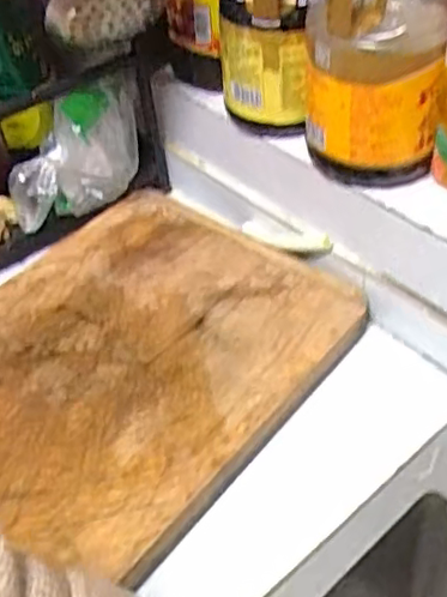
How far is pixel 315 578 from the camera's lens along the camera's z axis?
1.582 ft

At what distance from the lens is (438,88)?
53.0 centimetres

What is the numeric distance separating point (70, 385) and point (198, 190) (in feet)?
0.882

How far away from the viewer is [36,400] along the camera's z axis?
57.3 cm

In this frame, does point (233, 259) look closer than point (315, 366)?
No

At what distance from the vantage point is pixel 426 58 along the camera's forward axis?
0.516 meters

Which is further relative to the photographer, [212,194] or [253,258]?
[212,194]

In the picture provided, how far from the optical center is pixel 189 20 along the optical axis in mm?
683

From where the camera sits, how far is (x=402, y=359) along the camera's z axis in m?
0.625

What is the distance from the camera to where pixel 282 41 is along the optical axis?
0.577 metres

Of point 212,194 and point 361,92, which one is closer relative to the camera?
point 361,92

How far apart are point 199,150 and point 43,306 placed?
0.223 m

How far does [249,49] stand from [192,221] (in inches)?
7.29

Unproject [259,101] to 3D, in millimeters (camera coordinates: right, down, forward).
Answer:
(31, -170, 620)

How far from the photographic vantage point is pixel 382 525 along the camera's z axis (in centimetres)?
50.2

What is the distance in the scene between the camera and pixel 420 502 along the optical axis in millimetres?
523

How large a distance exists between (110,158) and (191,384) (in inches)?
9.52

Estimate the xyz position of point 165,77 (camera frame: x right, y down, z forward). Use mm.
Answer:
(-60, -230, 748)

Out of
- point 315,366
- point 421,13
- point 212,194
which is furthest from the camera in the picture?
point 212,194

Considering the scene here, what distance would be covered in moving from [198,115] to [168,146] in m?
0.073

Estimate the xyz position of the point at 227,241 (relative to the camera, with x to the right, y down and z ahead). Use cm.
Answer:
(0.4, -5.4, 68.9)

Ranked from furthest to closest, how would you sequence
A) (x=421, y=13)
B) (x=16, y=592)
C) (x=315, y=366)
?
(x=315, y=366)
(x=421, y=13)
(x=16, y=592)

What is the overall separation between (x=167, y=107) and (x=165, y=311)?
0.811 feet
